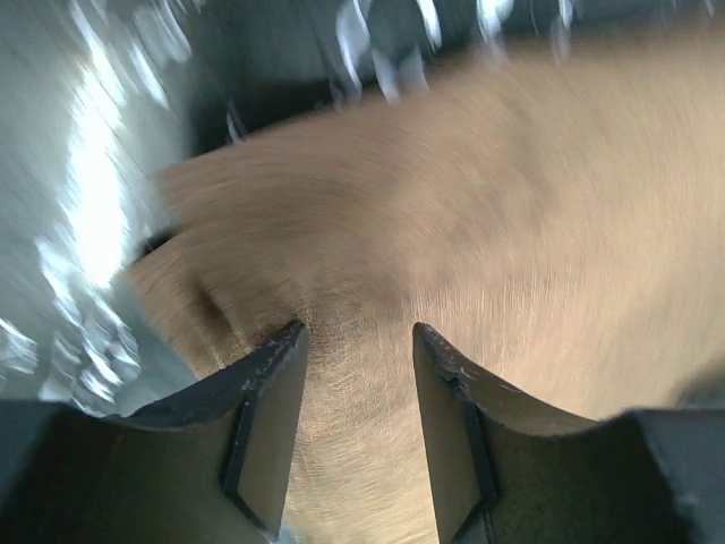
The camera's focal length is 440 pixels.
Q: What distance separates the cloth at (487,204) from the camera?
A: Approx. 14.6 cm
Q: does the camera sit more than 6 cm from point (145,392)
A: Yes
Q: How far is point (404,357) from where the picture was taken?
A: Approx. 16.4 cm
Q: Does the gap between the lens and point (301,300) exceed 6 cm?
A: Yes
Q: Please report the distance between the lens and point (502,67).
A: Approx. 12.7 cm
Q: i need the depth for point (36,380)
A: Approx. 13.5 cm
Q: please estimate depth for point (159,343)
A: Approx. 14.1 cm
